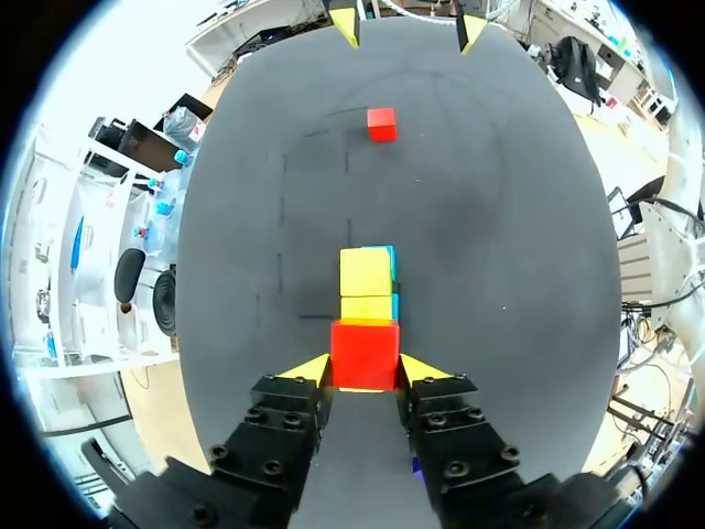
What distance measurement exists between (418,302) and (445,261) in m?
0.050

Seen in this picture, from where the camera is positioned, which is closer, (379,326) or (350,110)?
(379,326)

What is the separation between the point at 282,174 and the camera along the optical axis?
27.0 cm

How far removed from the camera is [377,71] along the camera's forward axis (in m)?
0.269

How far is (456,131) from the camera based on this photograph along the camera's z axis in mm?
236

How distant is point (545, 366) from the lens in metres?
0.187

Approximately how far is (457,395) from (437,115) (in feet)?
1.008

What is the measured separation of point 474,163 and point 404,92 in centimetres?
14.9

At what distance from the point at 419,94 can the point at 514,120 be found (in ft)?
0.466

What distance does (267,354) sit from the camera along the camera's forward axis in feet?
0.807

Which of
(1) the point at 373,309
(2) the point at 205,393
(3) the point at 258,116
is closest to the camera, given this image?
(1) the point at 373,309

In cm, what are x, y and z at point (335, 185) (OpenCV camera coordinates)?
(-3.2, -9.7, 25.4)

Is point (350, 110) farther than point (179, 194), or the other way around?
point (179, 194)

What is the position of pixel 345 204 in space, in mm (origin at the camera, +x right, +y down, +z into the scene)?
(-20, -72, 249)

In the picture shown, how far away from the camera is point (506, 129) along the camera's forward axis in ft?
0.735

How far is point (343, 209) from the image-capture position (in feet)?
0.816

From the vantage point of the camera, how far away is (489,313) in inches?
8.23

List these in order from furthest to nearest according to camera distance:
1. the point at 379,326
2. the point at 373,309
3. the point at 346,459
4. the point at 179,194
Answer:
the point at 179,194 > the point at 346,459 > the point at 373,309 > the point at 379,326

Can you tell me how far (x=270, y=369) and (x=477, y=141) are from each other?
0.375 metres

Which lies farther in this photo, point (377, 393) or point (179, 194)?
point (179, 194)

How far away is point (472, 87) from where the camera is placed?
238 mm

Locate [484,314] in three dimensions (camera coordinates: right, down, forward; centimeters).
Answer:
(12.2, 4.6, 21.0)

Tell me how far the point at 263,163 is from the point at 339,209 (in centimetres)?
14.3
